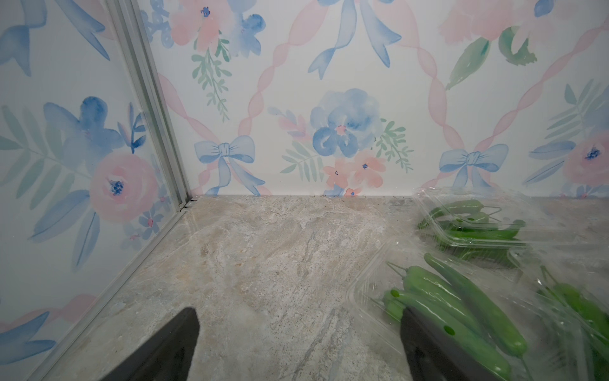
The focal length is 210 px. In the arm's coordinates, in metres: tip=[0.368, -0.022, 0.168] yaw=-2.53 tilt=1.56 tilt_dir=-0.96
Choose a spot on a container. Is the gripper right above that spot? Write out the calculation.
Container: at (550, 348)
Spot straight below the gripper: below the image
Gap right in the image ≈ 0.266 m
Gap up in the image ≈ 0.069 m
Image right, in the arm's axes = (cos(yaw), sin(yaw)) = (cos(-2.53), sin(-2.53)) = (-0.819, -0.574)
Image up, in the arm's axes = (-sin(yaw), cos(yaw)) = (0.574, -0.819)
Move = gap right · image right + gap up · image up = 0.266 · (-0.819, -0.574) + 0.069 · (0.574, -0.819) = (-0.178, -0.209) m
Target = tip + move = (0.368, -0.022) + (-0.178, -0.209) = (0.190, -0.231) m
Distance to move = √((-0.178)² + (-0.209)²) = 0.275 m
Lined up (within 0.02 m)? 0.275 ≥ 0.02, so no
